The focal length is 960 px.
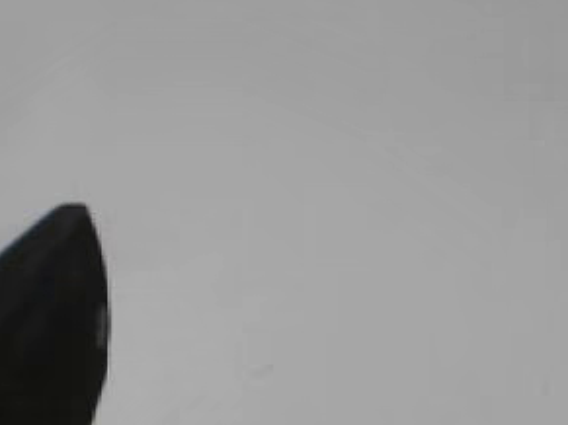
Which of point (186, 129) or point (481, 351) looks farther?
point (186, 129)

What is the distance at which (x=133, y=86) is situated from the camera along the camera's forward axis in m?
0.392

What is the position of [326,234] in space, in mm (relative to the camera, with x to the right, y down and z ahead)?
(16, 8, 358)

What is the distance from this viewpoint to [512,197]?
0.364 meters

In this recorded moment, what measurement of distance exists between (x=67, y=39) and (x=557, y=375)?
0.235m

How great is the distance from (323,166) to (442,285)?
65mm

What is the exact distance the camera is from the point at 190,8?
412mm

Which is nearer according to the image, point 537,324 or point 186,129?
point 537,324

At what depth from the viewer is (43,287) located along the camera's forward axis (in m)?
0.100

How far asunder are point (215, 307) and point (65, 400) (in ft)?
0.773

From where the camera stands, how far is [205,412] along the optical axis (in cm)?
32.8

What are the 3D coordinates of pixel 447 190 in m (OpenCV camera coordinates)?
(0.063, -0.008, 0.366)

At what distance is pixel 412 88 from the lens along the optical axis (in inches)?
15.32

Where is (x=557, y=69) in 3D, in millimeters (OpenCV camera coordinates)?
(115, -60, 393)

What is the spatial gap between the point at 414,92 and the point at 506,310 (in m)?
0.099

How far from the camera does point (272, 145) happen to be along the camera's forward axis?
377 millimetres

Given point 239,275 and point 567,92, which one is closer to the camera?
point 239,275

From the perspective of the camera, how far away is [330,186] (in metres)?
0.368

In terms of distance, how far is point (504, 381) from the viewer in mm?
330

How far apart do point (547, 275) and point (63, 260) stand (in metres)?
0.270
